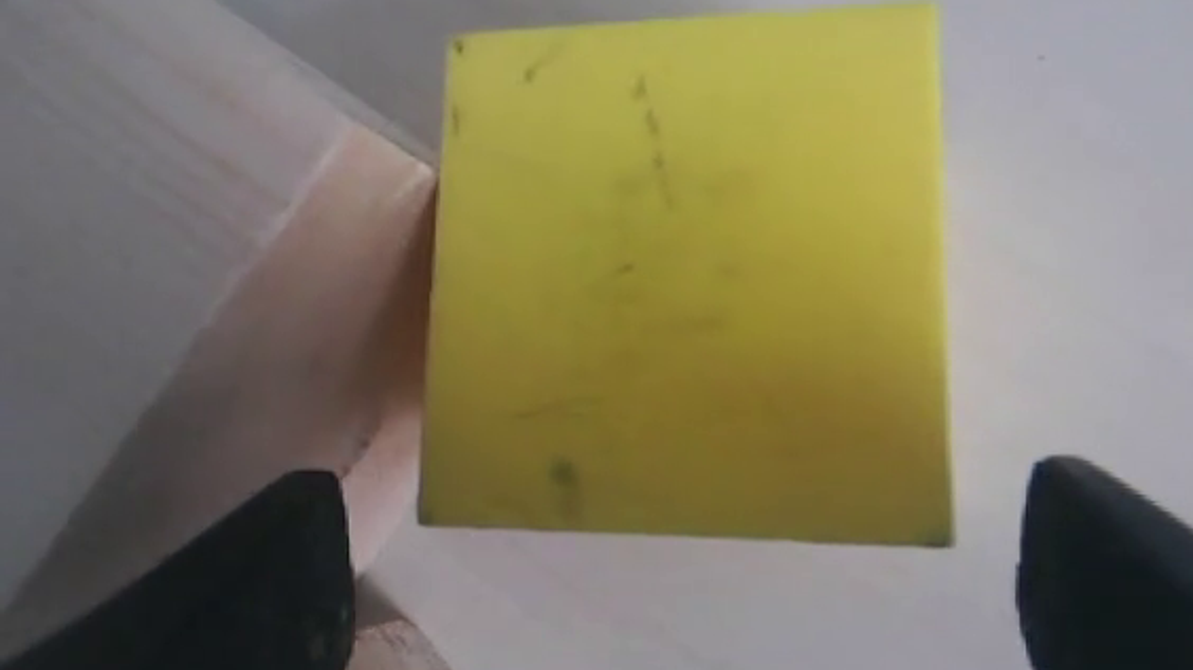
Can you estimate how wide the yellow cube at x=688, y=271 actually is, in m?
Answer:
0.059 m.
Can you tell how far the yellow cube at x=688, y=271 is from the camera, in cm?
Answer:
11.7 cm.
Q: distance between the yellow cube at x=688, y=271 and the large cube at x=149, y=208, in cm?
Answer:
5.9 cm.
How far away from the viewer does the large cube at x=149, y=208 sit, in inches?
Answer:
4.5 in.
